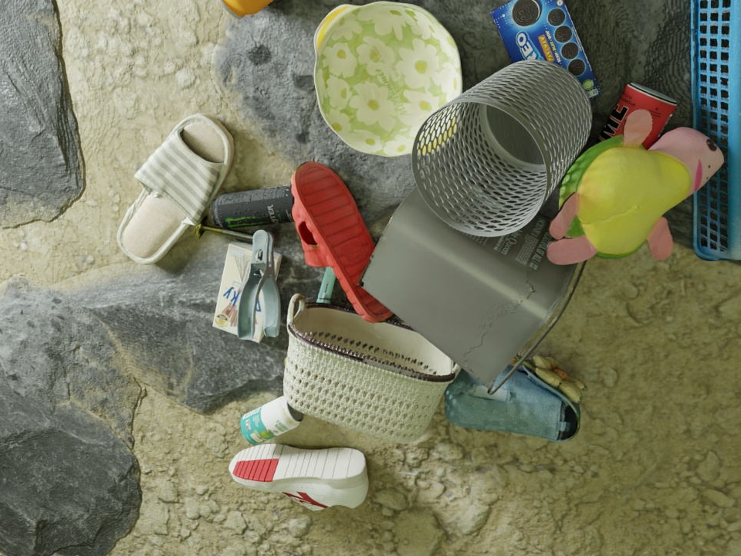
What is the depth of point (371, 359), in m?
0.926
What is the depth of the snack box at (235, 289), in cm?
110.2
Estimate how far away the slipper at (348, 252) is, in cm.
98.3
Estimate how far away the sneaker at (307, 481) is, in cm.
118.9
